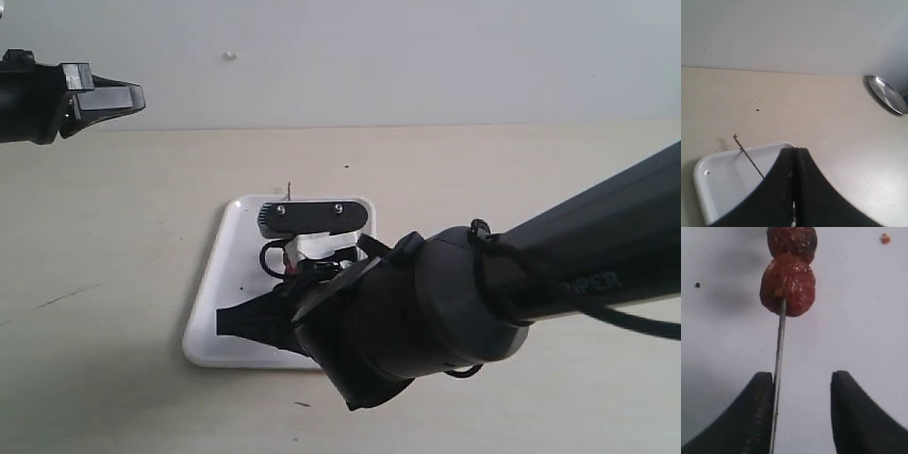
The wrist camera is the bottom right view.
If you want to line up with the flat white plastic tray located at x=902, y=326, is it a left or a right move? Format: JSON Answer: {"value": "right"}
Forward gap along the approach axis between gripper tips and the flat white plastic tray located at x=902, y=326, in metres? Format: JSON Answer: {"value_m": 0.049}
